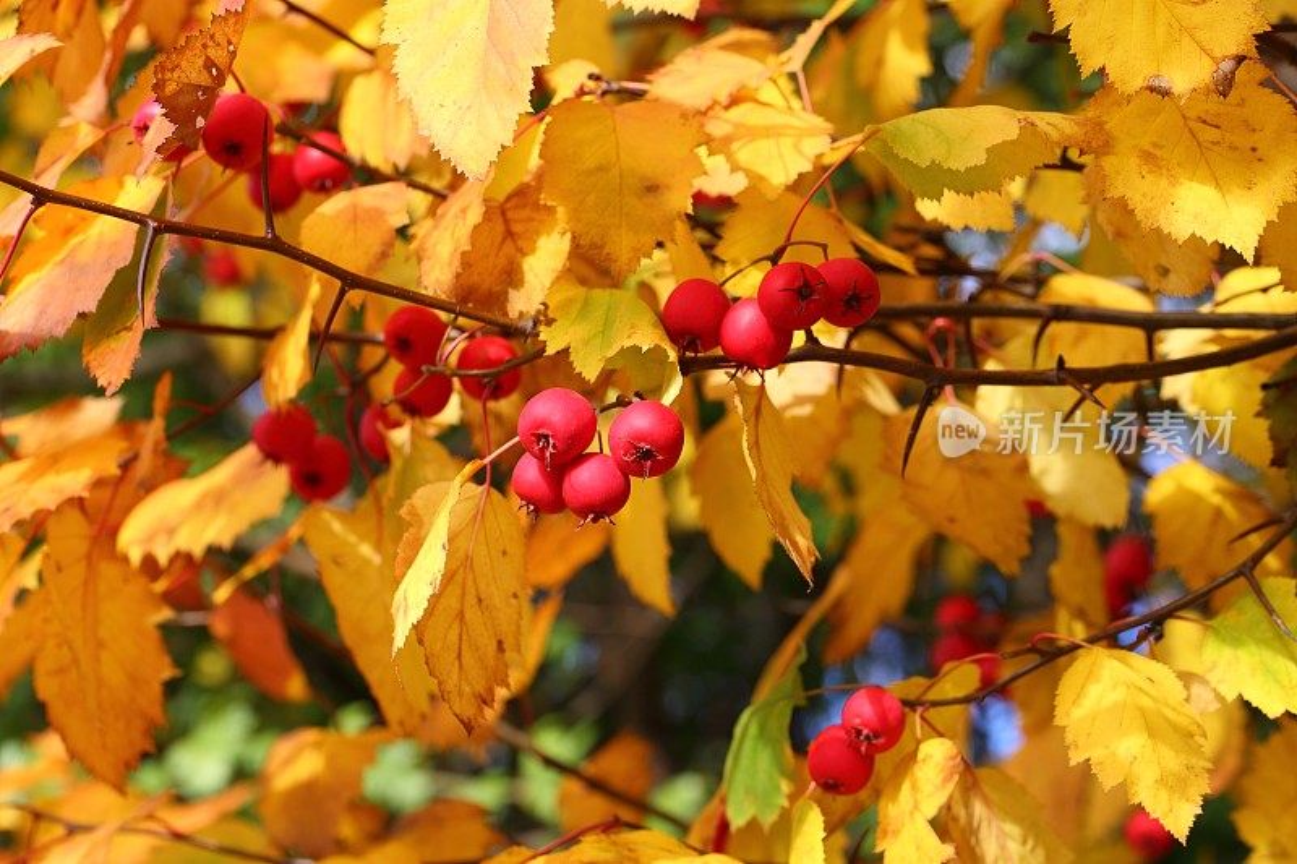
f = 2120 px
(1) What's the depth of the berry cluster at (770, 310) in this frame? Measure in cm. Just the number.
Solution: 36.4
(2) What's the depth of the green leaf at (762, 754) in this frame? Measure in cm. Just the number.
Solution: 43.9
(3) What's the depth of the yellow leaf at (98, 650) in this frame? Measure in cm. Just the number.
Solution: 45.5
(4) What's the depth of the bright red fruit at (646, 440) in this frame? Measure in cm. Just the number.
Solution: 35.3
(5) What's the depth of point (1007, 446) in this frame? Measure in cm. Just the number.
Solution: 46.9
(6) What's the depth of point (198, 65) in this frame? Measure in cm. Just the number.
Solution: 37.7
